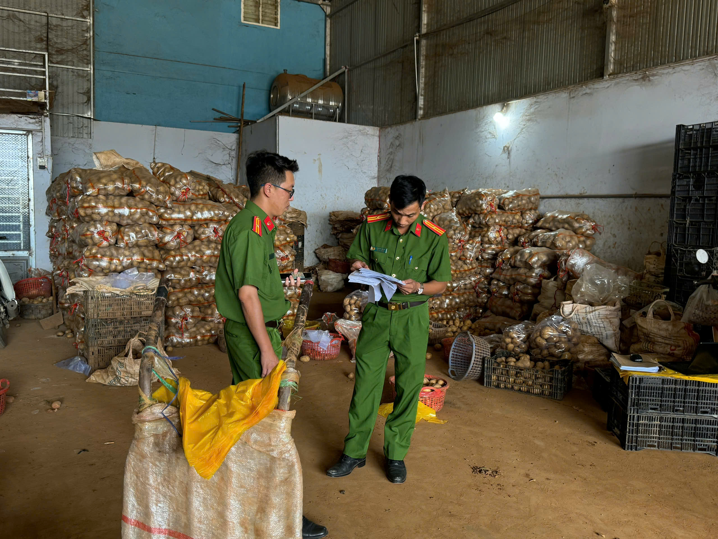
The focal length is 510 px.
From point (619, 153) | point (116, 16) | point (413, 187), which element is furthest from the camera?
point (116, 16)

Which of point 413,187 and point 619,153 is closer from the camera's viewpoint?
point 413,187

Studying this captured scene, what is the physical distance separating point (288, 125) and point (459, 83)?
338 centimetres

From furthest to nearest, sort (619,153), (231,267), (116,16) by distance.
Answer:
1. (116,16)
2. (619,153)
3. (231,267)

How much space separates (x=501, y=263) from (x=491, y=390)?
2.44 m

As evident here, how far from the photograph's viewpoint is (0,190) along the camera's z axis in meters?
8.18

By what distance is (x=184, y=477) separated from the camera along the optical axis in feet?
5.48

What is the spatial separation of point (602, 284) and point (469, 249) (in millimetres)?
1839

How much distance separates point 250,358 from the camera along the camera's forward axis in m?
2.35

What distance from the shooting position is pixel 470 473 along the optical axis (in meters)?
3.17

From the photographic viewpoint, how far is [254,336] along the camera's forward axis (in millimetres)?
2199

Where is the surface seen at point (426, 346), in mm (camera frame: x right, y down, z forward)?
(401, 454, 3000)

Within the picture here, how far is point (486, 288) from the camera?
698 centimetres

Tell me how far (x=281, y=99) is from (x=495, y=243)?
6.63m

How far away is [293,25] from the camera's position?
40.2 feet

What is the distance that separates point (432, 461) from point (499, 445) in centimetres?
59

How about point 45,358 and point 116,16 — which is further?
point 116,16

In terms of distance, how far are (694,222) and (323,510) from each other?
438 cm

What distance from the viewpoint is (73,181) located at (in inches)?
207

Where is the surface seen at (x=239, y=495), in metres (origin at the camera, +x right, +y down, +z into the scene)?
(-0.39, 0.74, 1.65)

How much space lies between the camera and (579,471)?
322 cm

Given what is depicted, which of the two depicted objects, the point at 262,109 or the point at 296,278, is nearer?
the point at 296,278

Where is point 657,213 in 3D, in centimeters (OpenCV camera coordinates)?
(349, -66, 593)
